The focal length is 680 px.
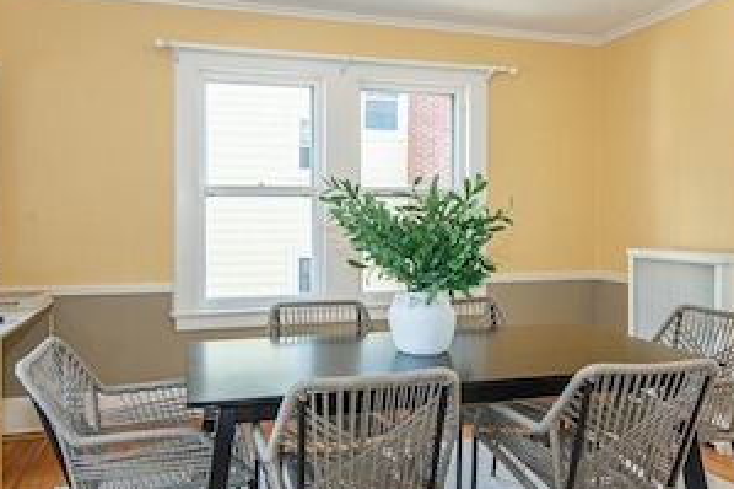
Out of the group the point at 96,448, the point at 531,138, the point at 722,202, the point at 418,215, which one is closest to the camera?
the point at 96,448

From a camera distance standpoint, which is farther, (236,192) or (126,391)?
(236,192)

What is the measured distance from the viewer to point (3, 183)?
3757 millimetres

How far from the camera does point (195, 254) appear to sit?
408 centimetres

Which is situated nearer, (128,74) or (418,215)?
(418,215)

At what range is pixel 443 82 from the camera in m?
4.53

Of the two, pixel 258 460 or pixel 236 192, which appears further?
pixel 236 192

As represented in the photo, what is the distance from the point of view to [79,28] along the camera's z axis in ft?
12.6

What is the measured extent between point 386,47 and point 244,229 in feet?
4.94

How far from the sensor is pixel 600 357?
231 centimetres

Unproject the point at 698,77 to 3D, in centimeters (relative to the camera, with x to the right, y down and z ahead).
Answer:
(200, -102, 402)

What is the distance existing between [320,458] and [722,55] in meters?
3.44

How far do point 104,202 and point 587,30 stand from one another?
341cm

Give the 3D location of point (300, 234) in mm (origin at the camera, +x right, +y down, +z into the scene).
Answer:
(-422, -74, 4346)

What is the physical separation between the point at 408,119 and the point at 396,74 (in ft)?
1.03

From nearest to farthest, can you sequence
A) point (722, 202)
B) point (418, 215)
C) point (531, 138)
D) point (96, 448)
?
point (96, 448)
point (418, 215)
point (722, 202)
point (531, 138)

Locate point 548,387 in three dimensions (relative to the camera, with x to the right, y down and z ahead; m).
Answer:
(0.55, 0.42, 2.05)

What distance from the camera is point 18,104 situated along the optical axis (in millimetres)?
3762

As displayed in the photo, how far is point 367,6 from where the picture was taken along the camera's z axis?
4149 mm

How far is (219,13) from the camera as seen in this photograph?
13.3ft

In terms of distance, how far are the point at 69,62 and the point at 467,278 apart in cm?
277

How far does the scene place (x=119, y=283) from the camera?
3.97 m

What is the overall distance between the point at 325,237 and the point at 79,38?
72.7 inches
